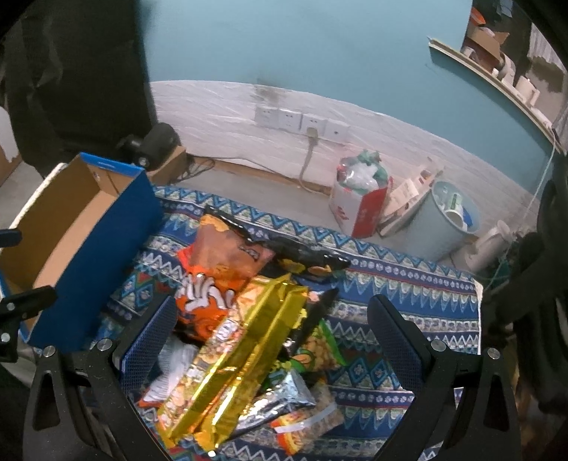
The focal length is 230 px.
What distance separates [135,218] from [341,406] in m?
0.402

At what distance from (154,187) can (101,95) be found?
56.5 centimetres

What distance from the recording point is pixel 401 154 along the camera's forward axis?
72.7 centimetres

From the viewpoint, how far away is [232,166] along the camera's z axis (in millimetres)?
991

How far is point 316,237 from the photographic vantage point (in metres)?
0.367

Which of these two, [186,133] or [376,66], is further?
[186,133]

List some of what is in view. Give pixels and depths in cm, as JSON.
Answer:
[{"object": "green bag", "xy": [316, 349], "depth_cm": 24.3}, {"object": "gold packet", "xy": [238, 349], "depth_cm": 19.3}]

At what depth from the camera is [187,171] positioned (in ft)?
3.210

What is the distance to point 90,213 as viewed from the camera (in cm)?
35.7

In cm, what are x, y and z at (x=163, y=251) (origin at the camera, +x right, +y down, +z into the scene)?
(-18.5, 3.3, 31.8)

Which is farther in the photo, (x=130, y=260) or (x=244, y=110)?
(x=244, y=110)

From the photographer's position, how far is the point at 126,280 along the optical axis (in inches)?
11.24

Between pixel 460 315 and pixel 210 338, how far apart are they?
407 millimetres

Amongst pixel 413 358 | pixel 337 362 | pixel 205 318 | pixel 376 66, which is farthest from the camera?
pixel 376 66

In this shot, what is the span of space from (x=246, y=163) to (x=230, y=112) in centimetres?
25.0

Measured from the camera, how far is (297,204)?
3.034ft

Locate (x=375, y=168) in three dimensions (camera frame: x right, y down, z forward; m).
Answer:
(0.305, -0.208, 0.707)

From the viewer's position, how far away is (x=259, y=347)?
0.213 meters
